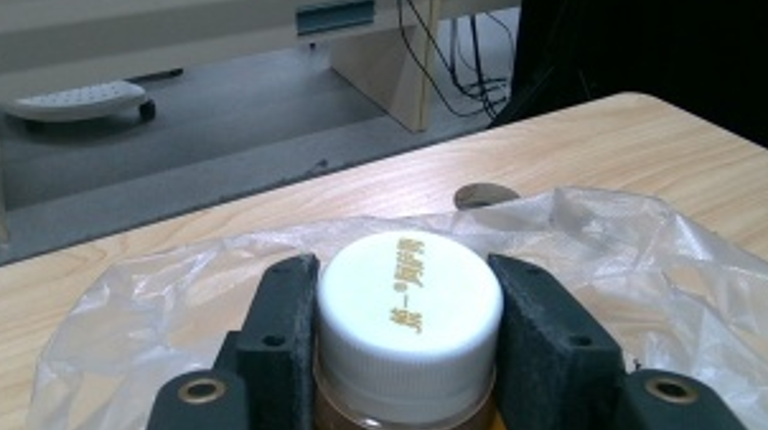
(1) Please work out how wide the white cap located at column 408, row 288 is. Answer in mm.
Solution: 23 mm.
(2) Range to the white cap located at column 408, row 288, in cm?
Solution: 7.4 cm.
